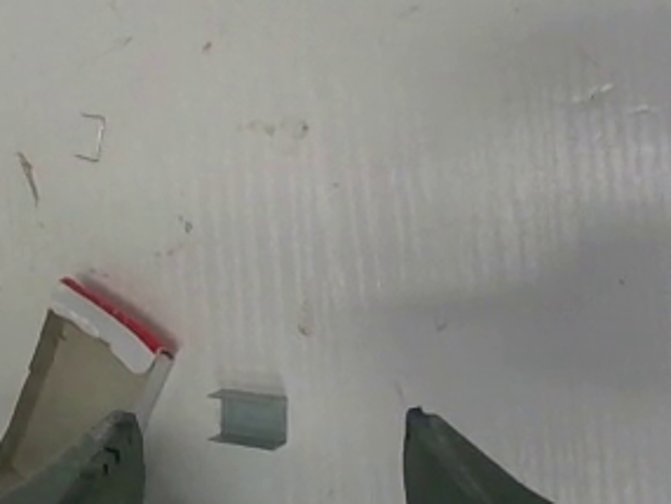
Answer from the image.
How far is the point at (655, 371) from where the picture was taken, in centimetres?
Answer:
20.2cm.
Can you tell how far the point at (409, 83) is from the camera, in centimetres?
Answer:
22.0cm.
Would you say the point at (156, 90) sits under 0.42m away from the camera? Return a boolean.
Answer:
True
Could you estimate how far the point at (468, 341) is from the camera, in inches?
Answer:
8.6in.
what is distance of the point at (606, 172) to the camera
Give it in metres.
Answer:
0.204m.
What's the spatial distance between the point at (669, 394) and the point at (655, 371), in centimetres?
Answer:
0.6cm.
